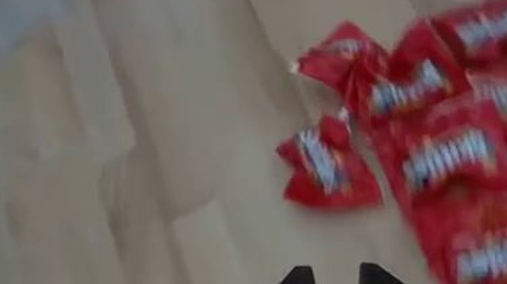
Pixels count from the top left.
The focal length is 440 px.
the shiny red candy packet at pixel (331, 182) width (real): 6.0 centimeters
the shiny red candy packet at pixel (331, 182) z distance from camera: 30.2 centimeters
